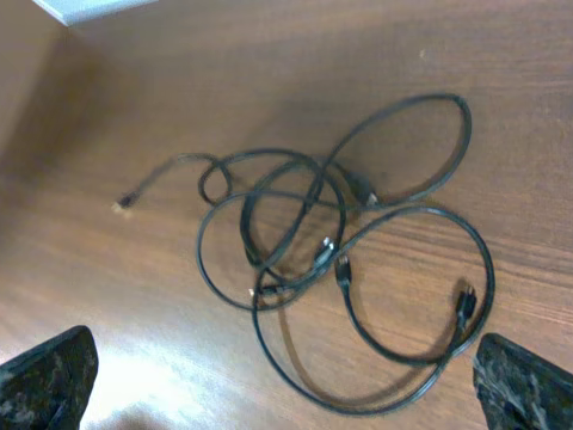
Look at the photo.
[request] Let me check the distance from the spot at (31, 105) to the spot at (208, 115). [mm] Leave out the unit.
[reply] 580
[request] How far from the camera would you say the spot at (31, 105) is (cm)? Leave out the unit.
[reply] 88.7
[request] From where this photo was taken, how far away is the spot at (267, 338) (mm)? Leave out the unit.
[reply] 401
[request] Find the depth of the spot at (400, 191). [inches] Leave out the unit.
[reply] 15.1
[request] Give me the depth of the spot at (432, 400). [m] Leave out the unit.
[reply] 0.311
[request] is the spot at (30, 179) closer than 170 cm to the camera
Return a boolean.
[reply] true
